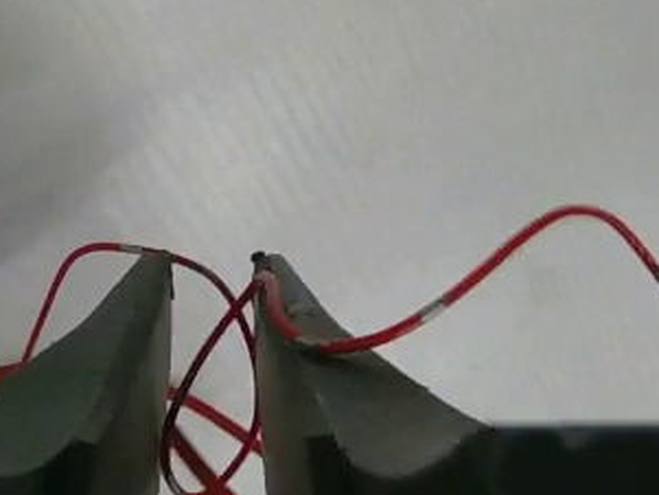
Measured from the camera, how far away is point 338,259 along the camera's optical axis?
0.216 m

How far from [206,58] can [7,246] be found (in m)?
0.059

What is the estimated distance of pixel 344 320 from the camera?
0.224m

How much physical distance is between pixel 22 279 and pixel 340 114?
81 mm

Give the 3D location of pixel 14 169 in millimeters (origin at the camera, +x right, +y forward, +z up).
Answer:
(-66, 173, 16)

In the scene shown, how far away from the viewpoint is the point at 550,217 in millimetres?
241

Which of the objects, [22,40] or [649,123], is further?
[649,123]

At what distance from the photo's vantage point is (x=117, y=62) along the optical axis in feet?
0.571

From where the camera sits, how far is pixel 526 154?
0.754 feet

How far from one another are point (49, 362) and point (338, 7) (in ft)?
0.406

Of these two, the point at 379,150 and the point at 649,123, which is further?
the point at 649,123

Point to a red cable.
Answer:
(493,263)

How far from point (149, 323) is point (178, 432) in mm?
111

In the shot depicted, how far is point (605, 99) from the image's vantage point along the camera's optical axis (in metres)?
0.235

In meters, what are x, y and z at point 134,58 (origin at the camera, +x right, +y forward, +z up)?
(-0.041, 0.175, 0.040)

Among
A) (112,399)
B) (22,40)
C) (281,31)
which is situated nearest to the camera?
(112,399)

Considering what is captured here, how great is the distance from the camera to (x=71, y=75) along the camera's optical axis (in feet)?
0.561

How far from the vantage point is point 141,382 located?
3.49 inches
